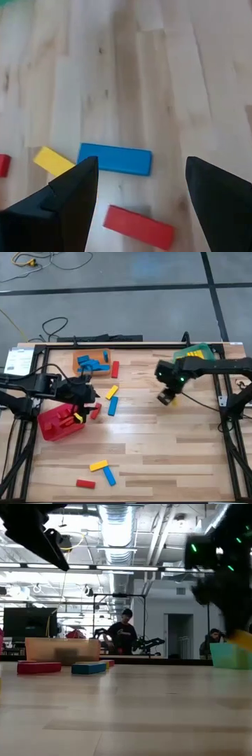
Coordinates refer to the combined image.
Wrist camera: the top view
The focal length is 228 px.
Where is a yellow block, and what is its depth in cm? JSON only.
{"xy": [53, 160], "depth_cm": 28.7}
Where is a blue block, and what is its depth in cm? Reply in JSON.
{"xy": [114, 159], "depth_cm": 27.7}
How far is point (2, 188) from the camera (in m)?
0.30
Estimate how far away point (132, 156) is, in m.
0.28
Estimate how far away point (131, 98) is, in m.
0.32
